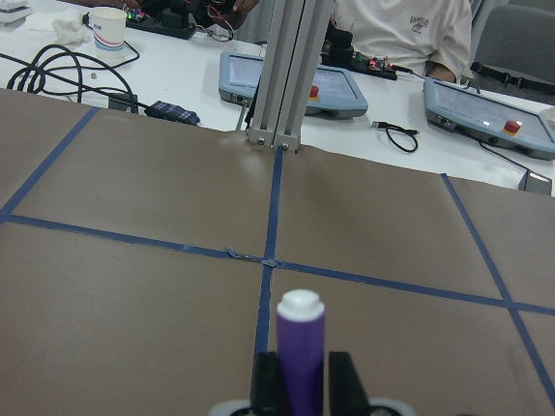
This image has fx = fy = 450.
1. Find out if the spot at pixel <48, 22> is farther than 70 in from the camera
No
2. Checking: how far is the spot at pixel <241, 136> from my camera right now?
0.607 m
